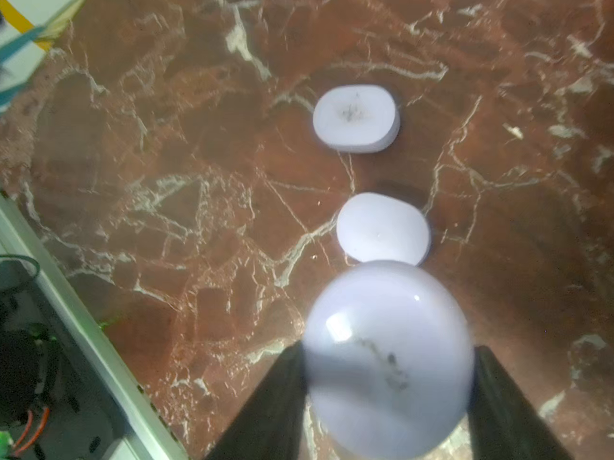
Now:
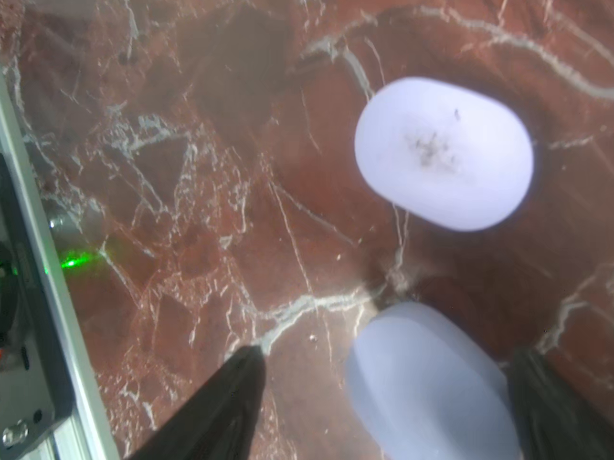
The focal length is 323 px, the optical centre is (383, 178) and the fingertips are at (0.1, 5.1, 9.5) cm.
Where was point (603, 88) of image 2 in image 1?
[420, 74]
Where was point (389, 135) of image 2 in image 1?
[329, 114]
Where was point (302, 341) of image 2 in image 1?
[308, 262]
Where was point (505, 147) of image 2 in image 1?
[382, 101]
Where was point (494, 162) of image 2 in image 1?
[379, 108]
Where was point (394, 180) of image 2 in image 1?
[337, 132]
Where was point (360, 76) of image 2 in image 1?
[306, 105]
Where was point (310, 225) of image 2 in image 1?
[297, 194]
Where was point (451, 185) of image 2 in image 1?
[363, 123]
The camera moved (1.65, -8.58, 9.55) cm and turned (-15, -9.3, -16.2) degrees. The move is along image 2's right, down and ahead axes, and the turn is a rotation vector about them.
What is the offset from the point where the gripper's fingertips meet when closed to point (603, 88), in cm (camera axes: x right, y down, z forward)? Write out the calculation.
Same point in image 1: (420, 74)
Lens distortion: small, but non-square pixels can throw off triangulation
Estimated depth ~ 10.9 cm
Right of the camera ~ 7.5 cm
Down from the camera ~ -2.9 cm
From the fingertips = (right, down, depth) - fingertips = (7.5, -2.9, 10.9) - (0.1, 5.1, 9.5) = (7.4, -8.0, 1.4) cm
Between the fingers? no
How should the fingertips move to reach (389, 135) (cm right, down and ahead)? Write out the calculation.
Same point in image 1: (329, 114)
Lens distortion: small
Corrected for the turn = (329, 114) rotated by (15, 9.3, 16.2) degrees = (413, 15)
Shift in y = 15 - 135 = -120 px
Pixels from centre = 15 - 178 = -163 px
Depth = (focal length * move down - pixels from centre * move ahead) / shift = (323 * (-8.58) - (-163) * 9.55) / (-120) = (-2771.34 - (-1556.65)) / (-120) = -1214.69 / (-120) = 10.1 cm
Right of the camera = (x - centre x) * depth / focal length = (389 - 383) * 10.1 / 323 = 0.2 cm
Down from the camera = (y - centre y) * depth / focal length = (135 - 178) * 10.1 / 323 = -1.3 cm
From the fingertips = (right, down, depth) - fingertips = (0.2, -1.3, 10.1) - (0.1, 5.1, 9.5) = (0.1, -6.4, 0.6) cm
Between the fingers? no
